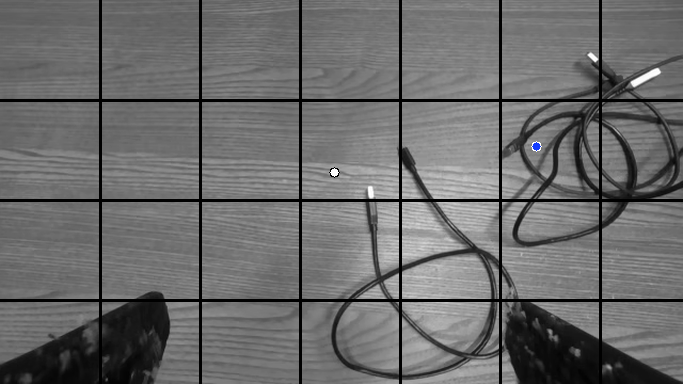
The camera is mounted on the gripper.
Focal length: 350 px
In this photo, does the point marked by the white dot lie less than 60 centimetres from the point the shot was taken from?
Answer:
yes
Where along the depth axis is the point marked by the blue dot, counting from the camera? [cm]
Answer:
39.5 centimetres
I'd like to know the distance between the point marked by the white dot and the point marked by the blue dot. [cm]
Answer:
23.3 centimetres
